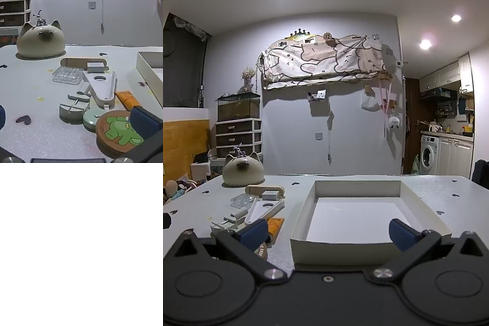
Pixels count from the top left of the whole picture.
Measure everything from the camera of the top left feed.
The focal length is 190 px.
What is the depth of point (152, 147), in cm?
6.7
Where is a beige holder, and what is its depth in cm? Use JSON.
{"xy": [83, 62], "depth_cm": 55.5}
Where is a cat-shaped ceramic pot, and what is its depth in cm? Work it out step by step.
Position in the image: (41, 40)
Edges: (16, 41), (64, 37)
Apparent size = √((64 - 16)² + (41 - 37)²) = 48 px
Physical size ≈ 17.1 cm
Distance = focal length · physical size / apparent size = 190 · 17.1 / 48 = 67.7 cm
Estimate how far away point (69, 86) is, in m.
0.461
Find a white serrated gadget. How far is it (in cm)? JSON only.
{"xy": [104, 86], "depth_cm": 45.4}
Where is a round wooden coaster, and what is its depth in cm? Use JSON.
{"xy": [116, 134], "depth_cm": 27.2}
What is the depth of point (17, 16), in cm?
121.8
